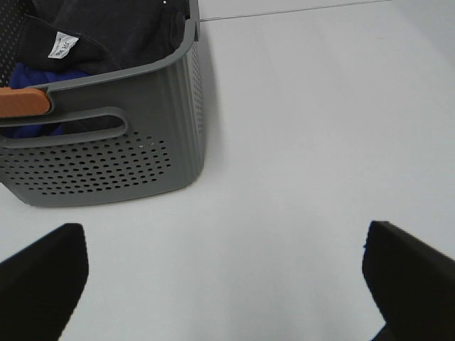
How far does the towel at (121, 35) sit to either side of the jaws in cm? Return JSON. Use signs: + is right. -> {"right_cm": -13.4}
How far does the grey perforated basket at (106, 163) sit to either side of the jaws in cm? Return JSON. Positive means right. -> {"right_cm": -12.0}
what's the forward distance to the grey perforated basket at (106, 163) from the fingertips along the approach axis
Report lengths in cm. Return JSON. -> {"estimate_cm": 23.6}
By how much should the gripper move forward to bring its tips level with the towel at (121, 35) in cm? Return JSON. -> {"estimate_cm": 39.8}
